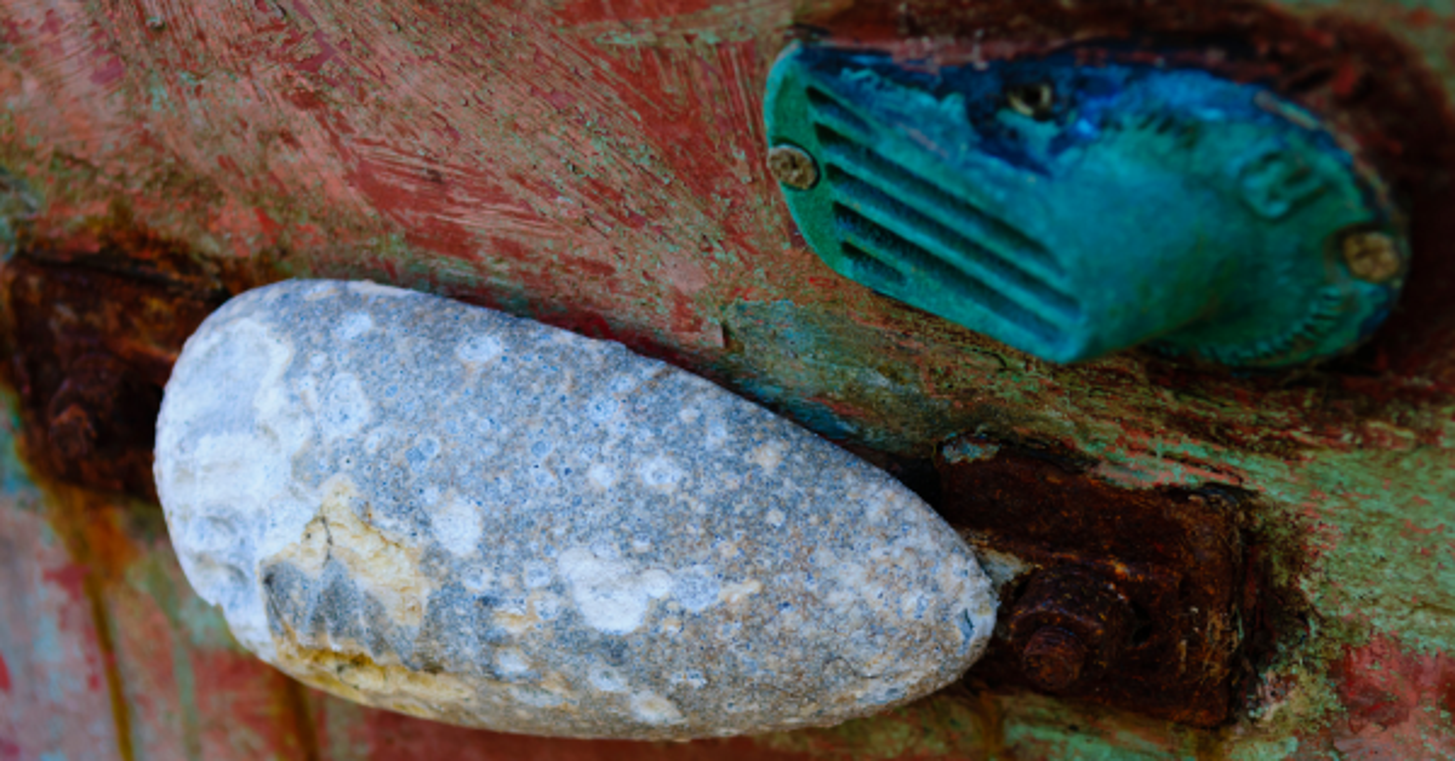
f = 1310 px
front-most of the grey stone-like anode at pixel column 541, row 529, the teal metal object = the teal metal object
range to the rusted bracket at pixel column 1102, row 580 = 0.28m
real distance point column 476, row 357 to the rusted bracket at pixel column 1102, row 580 = 0.15m
the corroded screw at pixel column 1068, row 628 z-depth = 0.28m
depth reading for point column 905, row 548 = 0.28m
point column 207, row 3 distance from lens = 0.32m
point column 944, row 636 range from camera = 0.28m
